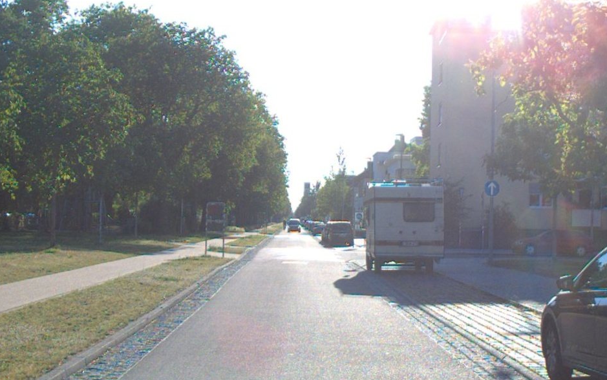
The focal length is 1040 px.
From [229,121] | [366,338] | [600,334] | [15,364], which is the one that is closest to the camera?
[600,334]

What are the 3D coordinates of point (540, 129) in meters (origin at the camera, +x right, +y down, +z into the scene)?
(8.19, -1.99, 35.90)

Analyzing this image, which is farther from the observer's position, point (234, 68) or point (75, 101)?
point (234, 68)

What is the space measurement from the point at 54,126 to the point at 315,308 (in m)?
18.0

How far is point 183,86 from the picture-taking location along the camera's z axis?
204 ft

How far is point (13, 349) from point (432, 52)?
6862 cm

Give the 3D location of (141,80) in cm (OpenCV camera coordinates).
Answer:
(-938, -603, 6068)

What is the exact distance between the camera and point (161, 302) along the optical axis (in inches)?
789

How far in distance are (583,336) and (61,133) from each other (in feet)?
89.5

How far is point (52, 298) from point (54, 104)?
55.0 feet

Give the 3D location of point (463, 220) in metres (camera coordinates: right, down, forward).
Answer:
(10.58, 1.94, 68.92)

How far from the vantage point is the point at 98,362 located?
12.1 meters

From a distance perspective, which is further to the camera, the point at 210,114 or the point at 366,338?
the point at 210,114

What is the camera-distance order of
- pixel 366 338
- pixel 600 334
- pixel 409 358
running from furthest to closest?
pixel 366 338
pixel 409 358
pixel 600 334

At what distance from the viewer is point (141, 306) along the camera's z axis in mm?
18766

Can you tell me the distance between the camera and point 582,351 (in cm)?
980

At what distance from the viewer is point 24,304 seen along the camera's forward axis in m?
17.1

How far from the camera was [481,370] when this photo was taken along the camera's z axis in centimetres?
1144

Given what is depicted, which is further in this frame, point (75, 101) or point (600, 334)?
point (75, 101)

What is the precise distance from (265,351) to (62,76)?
2411 cm

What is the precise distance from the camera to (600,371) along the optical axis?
9475mm

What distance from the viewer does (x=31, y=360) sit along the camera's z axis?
11442 mm

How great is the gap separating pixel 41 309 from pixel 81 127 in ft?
61.5
